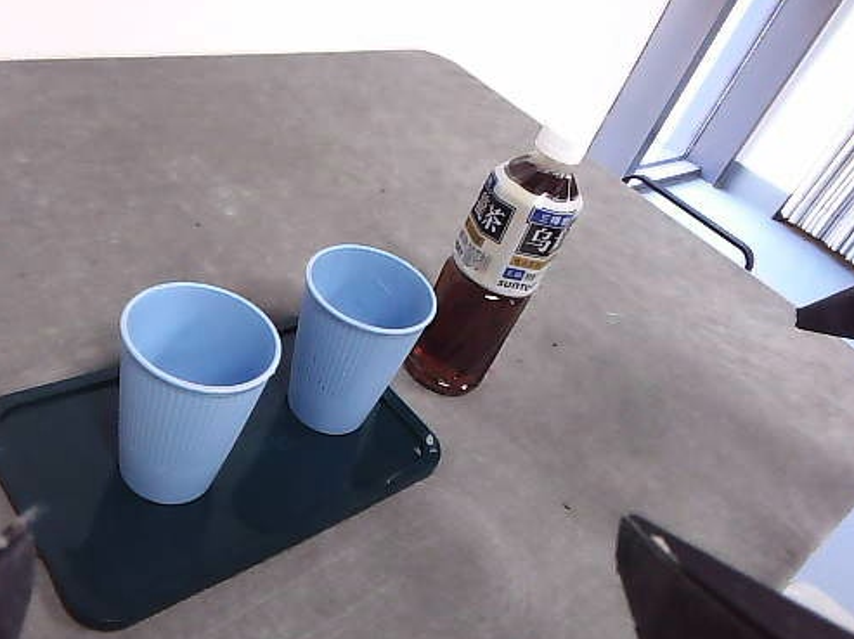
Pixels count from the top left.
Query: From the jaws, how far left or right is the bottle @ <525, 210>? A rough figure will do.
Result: 12 cm to the right
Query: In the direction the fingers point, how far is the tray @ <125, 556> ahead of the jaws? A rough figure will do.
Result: 25 cm
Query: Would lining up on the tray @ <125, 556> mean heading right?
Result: no
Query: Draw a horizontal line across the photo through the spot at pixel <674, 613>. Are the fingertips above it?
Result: yes
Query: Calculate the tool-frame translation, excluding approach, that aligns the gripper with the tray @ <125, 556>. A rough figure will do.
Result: 11 cm to the left, then 18 cm down
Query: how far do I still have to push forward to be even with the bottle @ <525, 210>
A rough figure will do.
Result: 39 cm
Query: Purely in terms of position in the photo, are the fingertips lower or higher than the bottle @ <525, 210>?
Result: lower
